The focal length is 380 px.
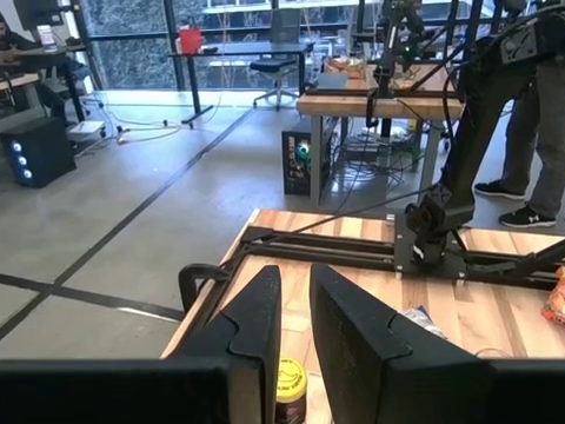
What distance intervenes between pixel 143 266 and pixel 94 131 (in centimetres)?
267.2

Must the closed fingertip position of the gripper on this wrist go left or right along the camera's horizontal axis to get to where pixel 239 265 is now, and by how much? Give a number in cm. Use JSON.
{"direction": "left", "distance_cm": 9.4}

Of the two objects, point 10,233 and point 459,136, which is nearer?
point 459,136

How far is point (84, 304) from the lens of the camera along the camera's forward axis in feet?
6.332

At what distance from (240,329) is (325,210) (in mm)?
2463

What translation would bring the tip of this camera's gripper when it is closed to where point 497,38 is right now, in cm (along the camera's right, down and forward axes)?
(25.4, -23.0, 36.0)

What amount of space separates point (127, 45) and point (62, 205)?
3102mm

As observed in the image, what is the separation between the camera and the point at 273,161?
3430mm

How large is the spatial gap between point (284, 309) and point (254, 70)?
457.6cm

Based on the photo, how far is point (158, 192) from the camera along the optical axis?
3.023m

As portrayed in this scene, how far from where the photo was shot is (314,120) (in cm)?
202.6

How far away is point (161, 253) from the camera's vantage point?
2.306 m

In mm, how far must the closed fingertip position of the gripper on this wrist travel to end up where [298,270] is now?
665

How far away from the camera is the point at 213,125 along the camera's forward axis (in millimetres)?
4453

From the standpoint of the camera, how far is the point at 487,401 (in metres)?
0.037

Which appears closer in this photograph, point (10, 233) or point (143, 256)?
point (143, 256)

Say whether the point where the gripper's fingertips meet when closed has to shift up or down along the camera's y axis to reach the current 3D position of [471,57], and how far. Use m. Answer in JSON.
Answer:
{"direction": "up", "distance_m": 0.222}

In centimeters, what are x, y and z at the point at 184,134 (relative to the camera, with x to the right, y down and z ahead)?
(-110.9, -86.6, 424.5)

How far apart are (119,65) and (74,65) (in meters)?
1.127

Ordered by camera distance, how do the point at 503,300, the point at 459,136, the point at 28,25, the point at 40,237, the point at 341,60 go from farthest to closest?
the point at 28,25 > the point at 40,237 > the point at 341,60 > the point at 503,300 > the point at 459,136

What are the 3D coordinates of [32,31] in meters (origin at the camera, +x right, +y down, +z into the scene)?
(-2.343, -1.693, 3.441)

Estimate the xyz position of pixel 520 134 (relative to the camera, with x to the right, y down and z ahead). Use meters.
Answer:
(1.400, -0.453, 2.297)

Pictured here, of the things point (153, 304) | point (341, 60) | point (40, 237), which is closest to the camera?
point (153, 304)

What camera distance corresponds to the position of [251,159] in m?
3.491

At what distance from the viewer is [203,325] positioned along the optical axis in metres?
0.635

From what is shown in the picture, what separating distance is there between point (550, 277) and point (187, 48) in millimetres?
4377

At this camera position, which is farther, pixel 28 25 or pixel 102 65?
pixel 102 65
